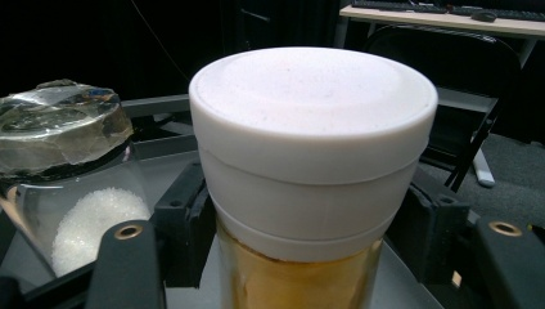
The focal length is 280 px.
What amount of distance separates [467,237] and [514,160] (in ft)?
7.429

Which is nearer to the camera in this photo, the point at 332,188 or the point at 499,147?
the point at 332,188

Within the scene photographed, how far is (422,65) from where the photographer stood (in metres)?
0.859

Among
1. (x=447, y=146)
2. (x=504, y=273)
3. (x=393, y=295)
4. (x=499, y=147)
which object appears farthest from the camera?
(x=499, y=147)

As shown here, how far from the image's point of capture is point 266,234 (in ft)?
0.201

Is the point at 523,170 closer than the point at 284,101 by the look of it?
No

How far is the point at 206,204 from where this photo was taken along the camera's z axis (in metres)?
0.074

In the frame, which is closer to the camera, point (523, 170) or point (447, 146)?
point (447, 146)

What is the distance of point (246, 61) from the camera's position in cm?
7.4

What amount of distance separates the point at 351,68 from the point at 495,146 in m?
2.386

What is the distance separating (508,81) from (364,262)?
0.931 meters

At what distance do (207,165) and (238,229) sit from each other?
0.017 m

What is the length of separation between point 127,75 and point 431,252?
4.486 feet

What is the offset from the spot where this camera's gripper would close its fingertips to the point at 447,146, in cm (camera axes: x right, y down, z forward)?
(69.4, -3.9, 99.8)

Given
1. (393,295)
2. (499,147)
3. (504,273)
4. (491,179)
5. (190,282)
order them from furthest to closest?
(499,147)
(491,179)
(393,295)
(190,282)
(504,273)

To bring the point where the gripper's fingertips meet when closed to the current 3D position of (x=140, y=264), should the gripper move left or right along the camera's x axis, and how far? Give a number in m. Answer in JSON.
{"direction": "left", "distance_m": 0.034}

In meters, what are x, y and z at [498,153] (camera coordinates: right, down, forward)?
(1.490, -0.002, 1.827)

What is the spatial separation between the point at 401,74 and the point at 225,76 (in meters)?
0.043

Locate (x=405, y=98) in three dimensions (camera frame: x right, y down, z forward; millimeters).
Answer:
(28, -12, 58)

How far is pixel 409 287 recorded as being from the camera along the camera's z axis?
0.249 m

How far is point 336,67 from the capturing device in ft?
0.232

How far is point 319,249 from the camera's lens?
0.062 metres

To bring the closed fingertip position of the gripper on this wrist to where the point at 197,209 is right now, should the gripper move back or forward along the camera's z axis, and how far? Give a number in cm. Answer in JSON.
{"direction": "back", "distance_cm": 4.1}

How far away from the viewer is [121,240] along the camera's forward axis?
2.39 inches

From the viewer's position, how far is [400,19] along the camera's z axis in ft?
4.246

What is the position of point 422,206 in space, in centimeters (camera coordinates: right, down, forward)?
(3.8, 1.3, 7.1)

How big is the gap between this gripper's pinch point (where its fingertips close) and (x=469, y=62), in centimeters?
87.9
